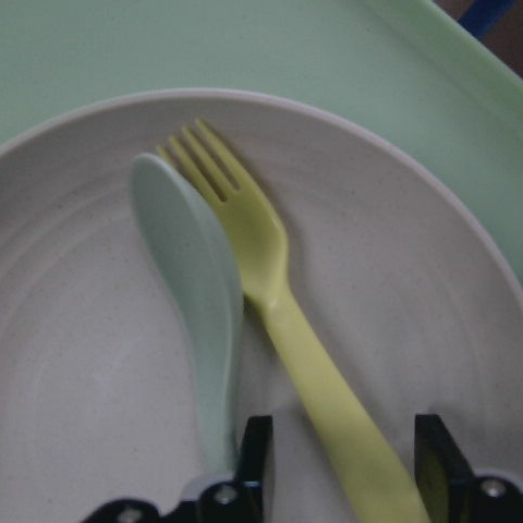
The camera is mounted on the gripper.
### Rejecting the object shown lower in the frame, which of the spoon near (184, 234) or the fork near (380, 487) would be chosen?
the spoon

### If x were measured leftward from the right edge, which of the plate near (75, 408) and the image centre would have the higher x, the centre or the object?
the object

### If the spoon near (184, 234) were pushed toward the right edge of the photo, would it get horizontally farther from the fork near (380, 487)?
no

### To drag the fork near (380, 487) away from the spoon near (184, 234), should I pull it rightward in the picture?
yes

### Suppose the plate near (75, 408) and a cup placed at the exact middle of the image trade positions. Which way does the plate near (75, 408) travel, right or left?
right

